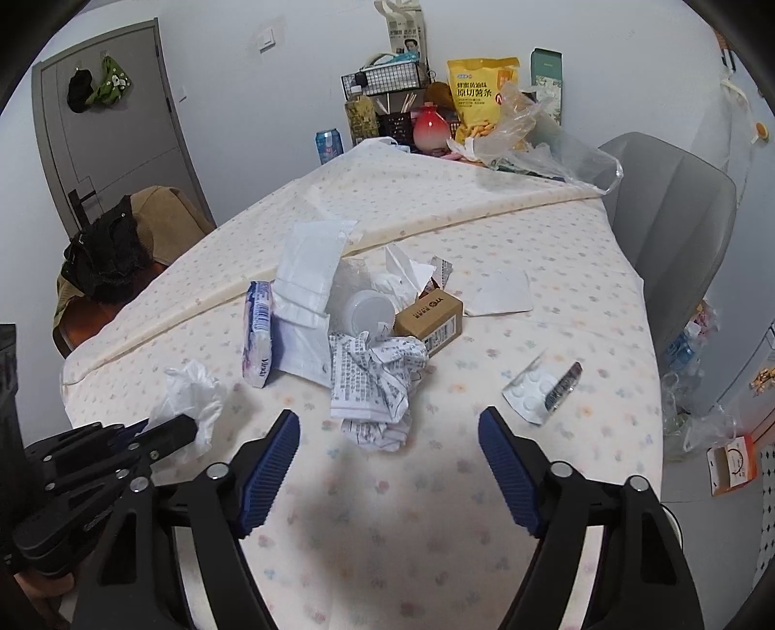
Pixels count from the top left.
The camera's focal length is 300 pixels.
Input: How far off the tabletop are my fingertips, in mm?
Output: 51 mm.
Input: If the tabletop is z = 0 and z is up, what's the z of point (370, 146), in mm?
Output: 71 mm.
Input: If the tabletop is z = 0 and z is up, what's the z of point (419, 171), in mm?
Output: 20 mm.
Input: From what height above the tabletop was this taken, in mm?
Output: 168 mm.
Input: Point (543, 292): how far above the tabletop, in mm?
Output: 0 mm.
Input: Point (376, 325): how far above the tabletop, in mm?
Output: 47 mm.
